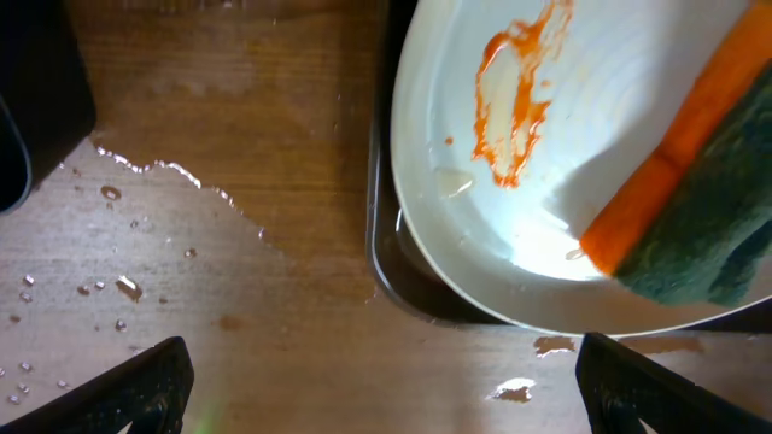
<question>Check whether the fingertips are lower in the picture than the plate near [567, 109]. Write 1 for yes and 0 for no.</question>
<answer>1</answer>
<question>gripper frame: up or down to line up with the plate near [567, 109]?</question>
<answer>up</answer>
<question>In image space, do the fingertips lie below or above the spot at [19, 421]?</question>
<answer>above</answer>
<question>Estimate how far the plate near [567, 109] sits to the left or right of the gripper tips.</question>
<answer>right 6.5 centimetres</answer>
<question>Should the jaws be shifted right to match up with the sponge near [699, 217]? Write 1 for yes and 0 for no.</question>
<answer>1</answer>
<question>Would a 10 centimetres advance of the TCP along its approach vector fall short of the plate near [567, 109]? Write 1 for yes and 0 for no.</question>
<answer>0</answer>
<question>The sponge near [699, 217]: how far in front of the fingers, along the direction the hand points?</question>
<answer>4.5 centimetres</answer>
